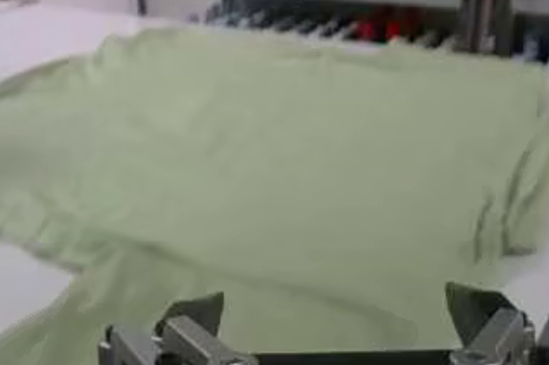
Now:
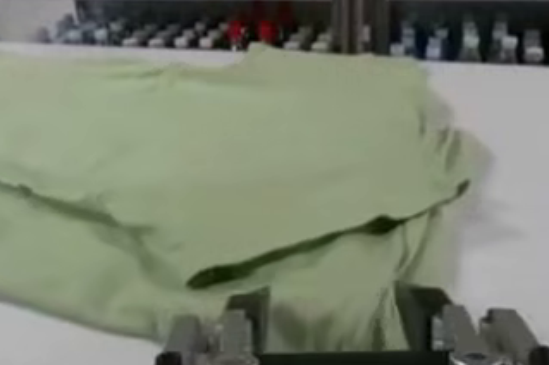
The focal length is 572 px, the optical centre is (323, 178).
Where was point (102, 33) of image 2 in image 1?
[245, 22]
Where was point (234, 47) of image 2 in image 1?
[367, 42]
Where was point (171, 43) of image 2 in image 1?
[306, 36]
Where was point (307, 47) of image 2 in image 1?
[434, 48]
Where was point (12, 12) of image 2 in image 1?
[170, 0]
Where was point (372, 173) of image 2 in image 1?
[489, 149]
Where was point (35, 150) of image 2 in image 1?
[221, 106]
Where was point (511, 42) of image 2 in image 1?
out of view
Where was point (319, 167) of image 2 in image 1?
[445, 141]
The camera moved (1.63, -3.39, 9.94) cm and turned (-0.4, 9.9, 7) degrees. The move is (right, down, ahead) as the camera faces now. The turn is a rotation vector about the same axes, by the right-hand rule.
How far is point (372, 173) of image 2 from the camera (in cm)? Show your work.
Match in image 1: (489, 149)
Lens distortion: small
Corrected for the turn = (489, 149) rotated by (0.4, -9.9, -7) degrees = (381, 133)
Disparity in y = 133 - 173 = -40 px
Pixels from centre = 133 - 178 = -45 px
Depth = (focal length × move down - pixels from centre × move ahead) / disparity = (572 × (-3.39) - (-45) × 9.94) / (-40) = (-1939.08 - (-447.3)) / (-40) = -1491.78 / (-40) = 37.3 cm
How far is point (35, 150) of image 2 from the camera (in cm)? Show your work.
Match in image 1: (221, 106)
Lens distortion: small
Corrected for the turn = (221, 106) rotated by (0.4, -9.9, -7) degrees = (106, 118)
Disparity in x = 106 - 35 = 71 px
Pixels from centre = 106 - 323 = -217 px
Depth = (focal length × move right - pixels from centre × move ahead) / disparity = (572 × 1.63 - (-217) × 9.94) / 71 = (932.36 - (-2156.98)) / 71 = 3089.34 / 71 = 43.5 cm
